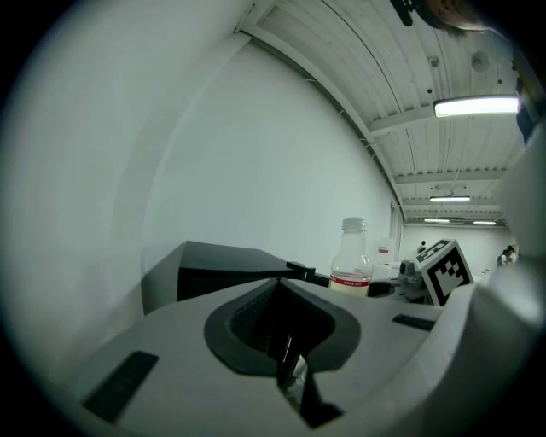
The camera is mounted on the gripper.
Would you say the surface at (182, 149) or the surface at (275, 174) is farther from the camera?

That's the surface at (275, 174).

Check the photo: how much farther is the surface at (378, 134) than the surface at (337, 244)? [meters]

0.199 metres.

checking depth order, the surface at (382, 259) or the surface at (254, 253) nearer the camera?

It's the surface at (254, 253).

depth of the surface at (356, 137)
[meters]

The camera is 1.512 metres from the surface at (356, 137).

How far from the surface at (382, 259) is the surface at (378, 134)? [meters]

Close to 1.993 metres.

